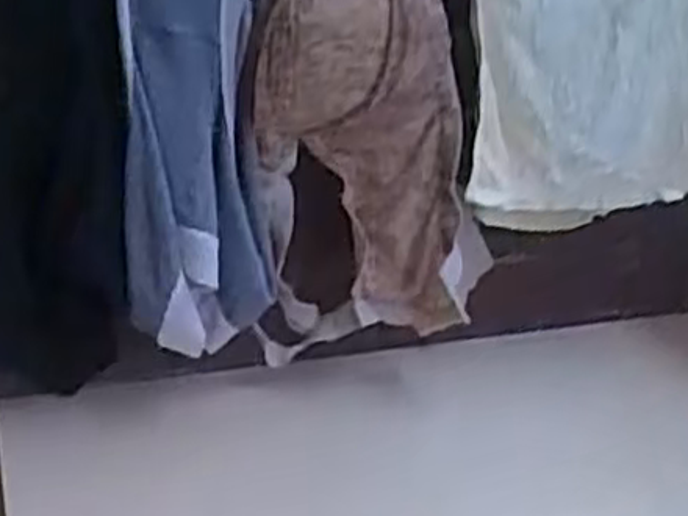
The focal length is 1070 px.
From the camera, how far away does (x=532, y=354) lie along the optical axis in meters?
0.949

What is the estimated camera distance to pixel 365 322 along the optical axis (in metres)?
0.838

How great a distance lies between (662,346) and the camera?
0.994 meters

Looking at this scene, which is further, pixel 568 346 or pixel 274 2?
pixel 568 346

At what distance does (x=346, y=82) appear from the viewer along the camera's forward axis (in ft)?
2.422

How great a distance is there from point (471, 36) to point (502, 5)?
0.117 ft

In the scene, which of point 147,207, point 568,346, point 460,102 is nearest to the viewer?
point 147,207

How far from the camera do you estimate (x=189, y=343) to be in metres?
0.752

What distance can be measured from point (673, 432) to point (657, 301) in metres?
0.129

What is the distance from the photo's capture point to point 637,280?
1035mm

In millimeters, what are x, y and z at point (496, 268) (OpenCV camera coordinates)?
(137, 9, 969)

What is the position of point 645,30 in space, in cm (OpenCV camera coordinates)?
(23.0, -17.4, 83.5)

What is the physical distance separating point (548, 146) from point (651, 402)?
297 millimetres

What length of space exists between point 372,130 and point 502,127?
0.362 ft

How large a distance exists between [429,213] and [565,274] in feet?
0.807

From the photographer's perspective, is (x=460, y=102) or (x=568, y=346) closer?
(x=460, y=102)

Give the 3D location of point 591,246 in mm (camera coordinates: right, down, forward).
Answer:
(230, -11, 1001)

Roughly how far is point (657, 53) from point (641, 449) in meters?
0.377

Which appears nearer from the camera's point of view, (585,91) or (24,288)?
(24,288)

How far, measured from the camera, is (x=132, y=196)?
715 millimetres

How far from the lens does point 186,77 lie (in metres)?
0.709

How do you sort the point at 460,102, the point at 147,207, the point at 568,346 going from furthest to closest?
the point at 568,346, the point at 460,102, the point at 147,207

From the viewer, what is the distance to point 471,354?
0.937 meters
